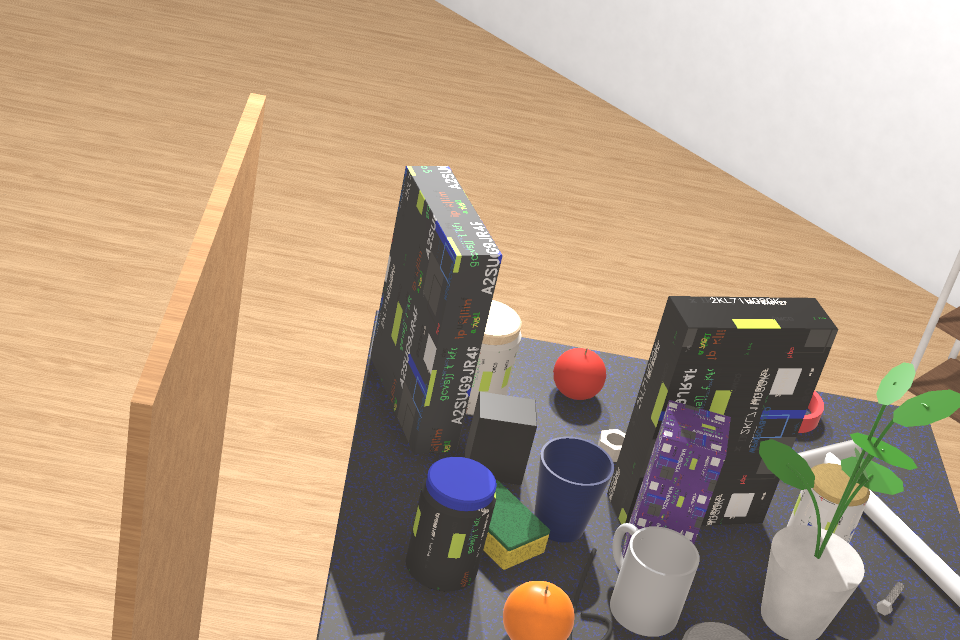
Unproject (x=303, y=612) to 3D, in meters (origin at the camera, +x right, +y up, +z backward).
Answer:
(-0.332, -0.550, -2.893)

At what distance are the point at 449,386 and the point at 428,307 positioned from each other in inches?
3.86

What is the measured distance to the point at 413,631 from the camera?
1.619 metres

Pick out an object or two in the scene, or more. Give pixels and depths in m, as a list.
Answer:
- box (434, 307): 1.772 m

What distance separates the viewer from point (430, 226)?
1.775 meters

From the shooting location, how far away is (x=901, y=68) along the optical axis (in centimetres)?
422.5

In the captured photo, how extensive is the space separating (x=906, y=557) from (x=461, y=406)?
22.62 inches

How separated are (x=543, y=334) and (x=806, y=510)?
6.705 ft

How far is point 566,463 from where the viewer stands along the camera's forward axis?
5.893 feet

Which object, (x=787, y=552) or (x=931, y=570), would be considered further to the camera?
(x=931, y=570)

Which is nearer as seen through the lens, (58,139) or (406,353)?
(406,353)

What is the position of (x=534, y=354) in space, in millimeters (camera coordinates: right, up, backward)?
(74, -47, -2082)

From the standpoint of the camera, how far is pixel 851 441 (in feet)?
6.595

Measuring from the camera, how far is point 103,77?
176.49 inches

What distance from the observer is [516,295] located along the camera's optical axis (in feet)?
12.927

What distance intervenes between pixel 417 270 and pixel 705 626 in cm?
52.8

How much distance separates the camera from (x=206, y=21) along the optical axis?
492.5 cm

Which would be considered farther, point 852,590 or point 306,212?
point 306,212
